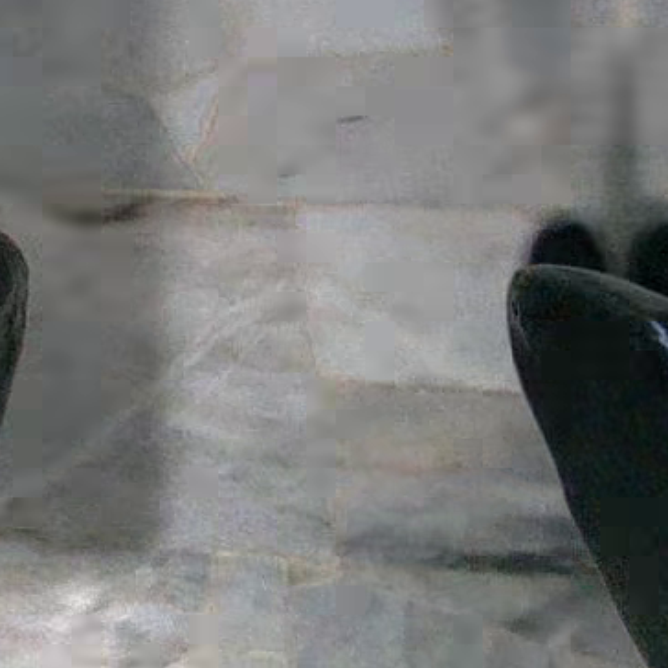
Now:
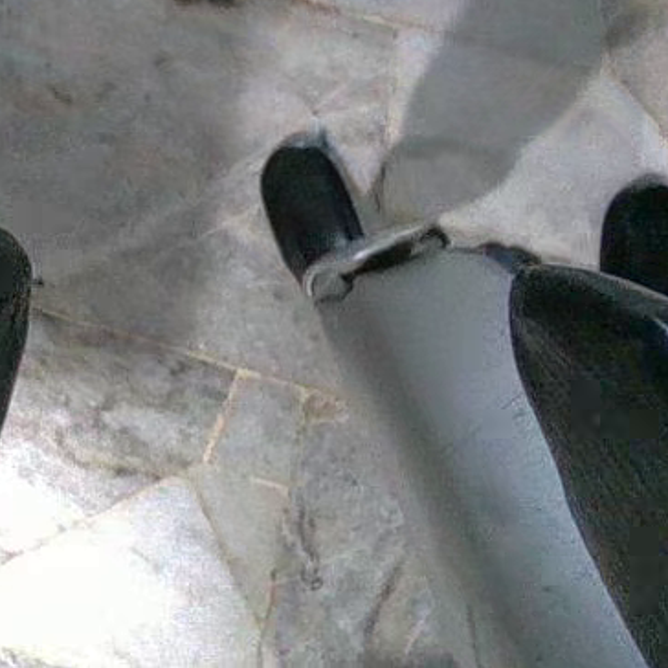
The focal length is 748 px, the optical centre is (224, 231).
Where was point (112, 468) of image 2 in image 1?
[118, 663]
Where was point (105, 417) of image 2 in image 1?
[102, 617]
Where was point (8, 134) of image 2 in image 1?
out of view
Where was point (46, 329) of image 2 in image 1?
[30, 544]
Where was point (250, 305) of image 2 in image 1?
[214, 490]
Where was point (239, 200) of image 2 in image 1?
[182, 396]
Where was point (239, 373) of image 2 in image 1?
[217, 555]
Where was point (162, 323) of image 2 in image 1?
[135, 522]
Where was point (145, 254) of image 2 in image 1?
[106, 461]
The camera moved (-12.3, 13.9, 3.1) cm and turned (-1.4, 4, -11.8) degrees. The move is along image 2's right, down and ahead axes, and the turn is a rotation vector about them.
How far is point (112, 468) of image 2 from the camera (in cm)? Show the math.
In image 1: (118, 663)
Lens distortion: small
Without the rotation = (118, 663) rotated by (1.4, -4, 11.8) degrees = (-19, 610)
Parallax in y = 610 − 468 = 142 px
Pixels from centre = 610 − 231 = 379 px
Depth = (focal length × move down − pixels from centre × move ahead) / parallax = (748 × 13.9 − 379 × 3.1) / 142 = (10397.2 − 1174.9) / 142 = 9222.3 / 142 = 64.9 cm
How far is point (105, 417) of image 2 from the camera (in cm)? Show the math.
In image 1: (102, 617)
Lens distortion: small
Without the rotation = (102, 617) rotated by (1.4, -4, 11.8) degrees = (-26, 562)
Parallax in y = 562 − 417 = 145 px
Pixels from centre = 562 − 231 = 331 px
Depth = (focal length × move down − pixels from centre × move ahead) / parallax = (748 × 13.9 − 331 × 3.1) / 145 = (10397.2 − 1026.1) / 145 = 9371.1 / 145 = 64.6 cm
